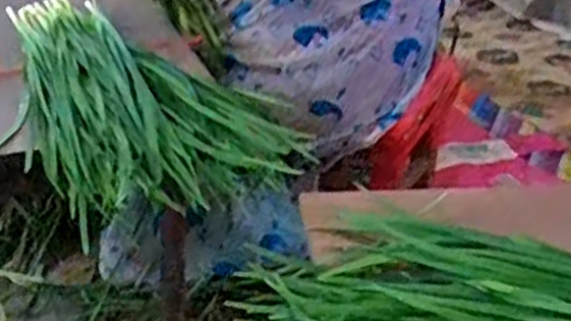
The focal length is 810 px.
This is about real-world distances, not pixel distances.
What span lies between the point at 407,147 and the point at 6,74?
1.867 feet

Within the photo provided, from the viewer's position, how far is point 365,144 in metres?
1.221

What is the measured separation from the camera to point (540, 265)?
0.653 metres

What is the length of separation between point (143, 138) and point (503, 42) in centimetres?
183.2

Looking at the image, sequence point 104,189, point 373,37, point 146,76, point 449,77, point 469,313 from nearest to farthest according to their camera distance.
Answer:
point 469,313, point 104,189, point 146,76, point 373,37, point 449,77

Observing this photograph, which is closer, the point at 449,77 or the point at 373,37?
the point at 373,37

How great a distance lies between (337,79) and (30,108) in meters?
0.458

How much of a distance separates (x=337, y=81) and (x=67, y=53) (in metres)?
0.395

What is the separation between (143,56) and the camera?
96.4 cm

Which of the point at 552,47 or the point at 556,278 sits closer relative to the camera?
the point at 556,278

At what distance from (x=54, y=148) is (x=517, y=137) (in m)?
1.175

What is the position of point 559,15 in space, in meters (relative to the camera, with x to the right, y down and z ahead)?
(0.817, -0.431, 2.415)

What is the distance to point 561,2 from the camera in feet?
8.027

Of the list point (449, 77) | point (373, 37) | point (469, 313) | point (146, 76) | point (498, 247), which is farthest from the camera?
point (449, 77)

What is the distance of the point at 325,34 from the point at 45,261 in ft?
2.005

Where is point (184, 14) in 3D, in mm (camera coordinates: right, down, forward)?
(-150, -217, 1205)

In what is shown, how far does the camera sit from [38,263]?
1.351m

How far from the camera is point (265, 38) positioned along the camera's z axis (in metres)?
1.176

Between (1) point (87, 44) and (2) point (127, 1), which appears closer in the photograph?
(1) point (87, 44)

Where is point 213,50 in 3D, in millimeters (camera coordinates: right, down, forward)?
(-107, -163, 1197)

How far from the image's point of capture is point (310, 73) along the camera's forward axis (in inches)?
46.28

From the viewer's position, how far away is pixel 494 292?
61.5cm

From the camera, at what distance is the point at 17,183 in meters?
1.399
